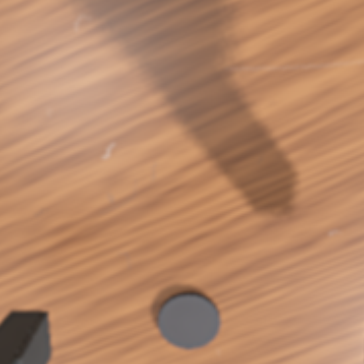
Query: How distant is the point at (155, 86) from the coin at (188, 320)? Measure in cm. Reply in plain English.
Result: approx 7.2 centimeters
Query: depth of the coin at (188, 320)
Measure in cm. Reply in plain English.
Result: 16.1 centimeters from the camera.
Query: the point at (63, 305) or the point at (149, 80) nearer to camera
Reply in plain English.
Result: The point at (149, 80) is nearer.
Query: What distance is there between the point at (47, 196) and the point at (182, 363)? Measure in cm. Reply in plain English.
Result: About 6.9 centimeters apart.
